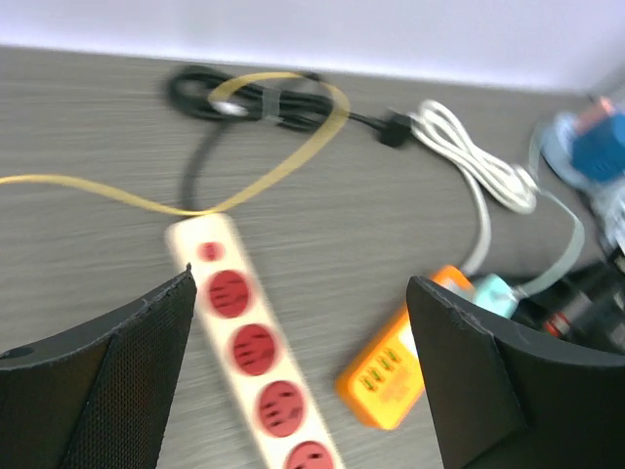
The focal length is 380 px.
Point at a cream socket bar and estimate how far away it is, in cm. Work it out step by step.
Pixel: (256, 344)
Edges: (221, 363), (284, 335)
Apparent size = √((284 − 221)² + (363 − 335)²) = 69 px
Physical size ≈ 4.9 cm
Distance = focal length × physical size ÷ apparent size = 380 × 4.9 ÷ 69 = 27.0 cm
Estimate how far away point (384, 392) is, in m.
0.293
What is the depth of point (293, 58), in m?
0.435
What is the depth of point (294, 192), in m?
0.373
